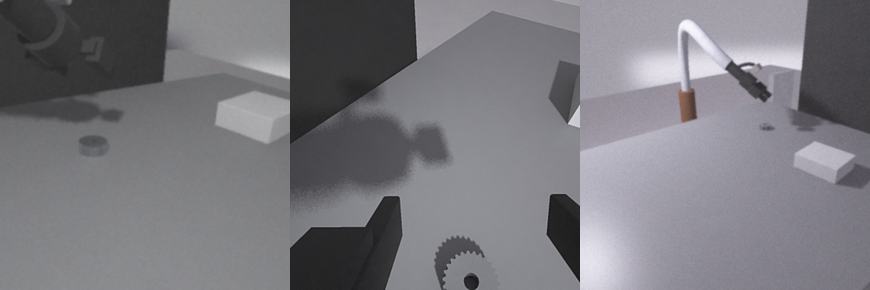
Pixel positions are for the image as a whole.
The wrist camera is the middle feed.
Please estimate how far the gear located at (471,270) lies from the spot at pixel (513,213). Tell me briefly. -> roughly 7.4 centimeters
In terms of distance from the camera, by what margin does the spot at pixel (530,32) exceed the spot at pixel (526,275)? Answer in a sentence. -> The spot at pixel (530,32) is 31.6 centimeters farther back.
What's the depth of the gear located at (471,270) in this frame? Answer in a sentence. -> I'd estimate 16.9 centimeters.
the depth at the spot at pixel (567,137)? Tell me briefly. -> Maybe 28.4 centimeters.
